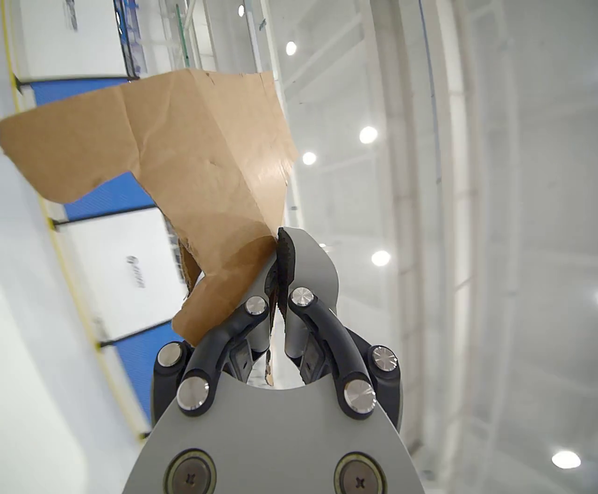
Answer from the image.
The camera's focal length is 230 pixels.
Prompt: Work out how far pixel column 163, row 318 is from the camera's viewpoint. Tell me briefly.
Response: 263 centimeters from the camera.

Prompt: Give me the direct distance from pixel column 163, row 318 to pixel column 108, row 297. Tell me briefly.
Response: Best guess: 61 centimeters.

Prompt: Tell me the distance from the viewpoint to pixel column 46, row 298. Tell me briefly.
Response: Pixel column 46, row 298 sits about 172 centimeters away.

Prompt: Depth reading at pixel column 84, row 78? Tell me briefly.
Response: It's 207 centimeters away.

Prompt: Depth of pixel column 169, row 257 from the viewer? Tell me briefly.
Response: The depth is 255 centimeters.

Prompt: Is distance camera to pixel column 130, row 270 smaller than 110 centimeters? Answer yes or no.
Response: no

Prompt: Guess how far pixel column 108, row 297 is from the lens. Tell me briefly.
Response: Approximately 236 centimeters.

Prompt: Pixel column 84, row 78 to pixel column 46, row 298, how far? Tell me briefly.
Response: Just about 206 centimeters.

